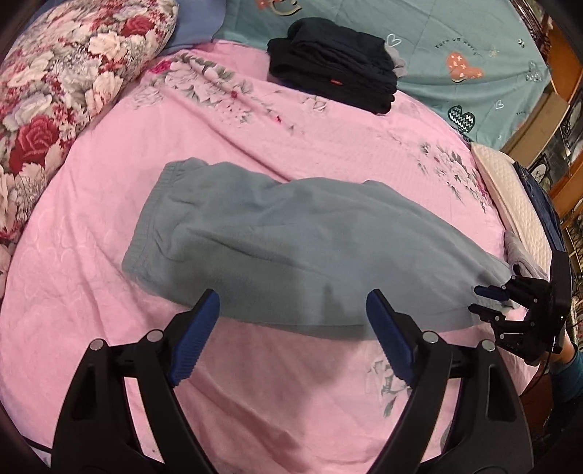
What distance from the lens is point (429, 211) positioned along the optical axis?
292 millimetres

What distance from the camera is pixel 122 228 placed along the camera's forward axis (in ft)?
0.541

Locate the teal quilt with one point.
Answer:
[473, 47]

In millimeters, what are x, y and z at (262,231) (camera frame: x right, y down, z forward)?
(-24, 0, 190)

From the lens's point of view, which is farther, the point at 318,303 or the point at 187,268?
the point at 318,303

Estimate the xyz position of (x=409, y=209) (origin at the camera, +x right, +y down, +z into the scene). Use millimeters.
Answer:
(158, -31, 270)

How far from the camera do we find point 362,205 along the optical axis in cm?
24.3

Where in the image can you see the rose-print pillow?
[69, 84]

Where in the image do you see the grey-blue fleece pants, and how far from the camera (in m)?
(291,248), 0.197 m

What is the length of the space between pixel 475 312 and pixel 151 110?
541 mm

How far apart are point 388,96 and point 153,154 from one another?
17.40 inches

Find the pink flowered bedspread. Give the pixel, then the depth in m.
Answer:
(254, 127), 0.284 m

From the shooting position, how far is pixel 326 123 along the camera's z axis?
34.0cm

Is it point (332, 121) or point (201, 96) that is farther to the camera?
point (332, 121)

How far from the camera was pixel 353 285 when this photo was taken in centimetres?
19.9

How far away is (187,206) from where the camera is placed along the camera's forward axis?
0.174 metres

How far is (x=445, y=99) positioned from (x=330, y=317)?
2.569 ft

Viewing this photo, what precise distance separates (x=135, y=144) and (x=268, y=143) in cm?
17.6

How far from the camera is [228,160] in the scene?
0.791 ft

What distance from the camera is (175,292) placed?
0.146m

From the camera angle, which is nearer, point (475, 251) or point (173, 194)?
point (173, 194)
